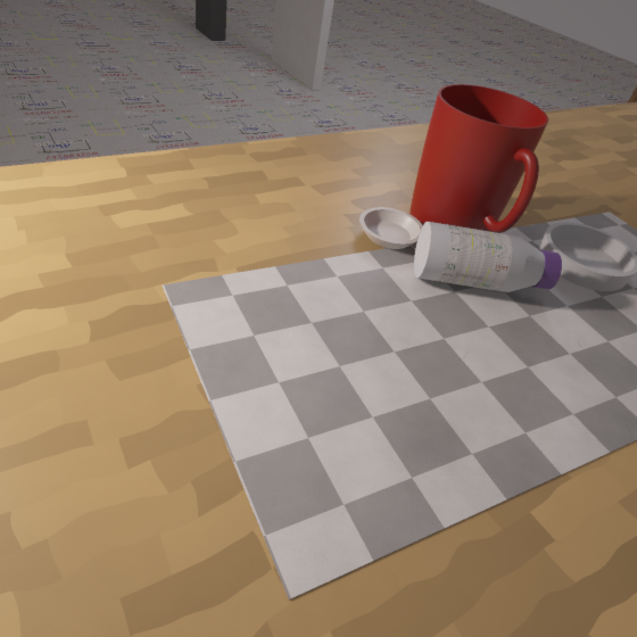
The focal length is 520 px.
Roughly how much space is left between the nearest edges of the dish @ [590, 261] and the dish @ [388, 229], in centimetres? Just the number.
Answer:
11
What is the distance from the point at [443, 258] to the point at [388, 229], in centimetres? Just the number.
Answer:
9
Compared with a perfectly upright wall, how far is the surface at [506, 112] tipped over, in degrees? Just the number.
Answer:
1
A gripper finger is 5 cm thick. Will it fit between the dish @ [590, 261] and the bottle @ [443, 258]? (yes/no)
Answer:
no
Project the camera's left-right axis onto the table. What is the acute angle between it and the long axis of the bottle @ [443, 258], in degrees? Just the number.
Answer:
3
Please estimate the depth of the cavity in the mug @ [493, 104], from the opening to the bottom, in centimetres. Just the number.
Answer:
11
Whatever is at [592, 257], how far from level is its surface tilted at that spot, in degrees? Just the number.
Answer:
0
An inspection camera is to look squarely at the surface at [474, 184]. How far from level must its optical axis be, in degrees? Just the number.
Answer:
3
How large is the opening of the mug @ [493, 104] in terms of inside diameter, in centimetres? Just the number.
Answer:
9
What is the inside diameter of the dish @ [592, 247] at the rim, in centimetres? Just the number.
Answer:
7
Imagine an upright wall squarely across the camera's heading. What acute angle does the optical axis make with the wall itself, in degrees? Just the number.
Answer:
49
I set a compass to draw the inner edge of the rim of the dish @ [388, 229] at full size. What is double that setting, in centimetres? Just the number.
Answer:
5
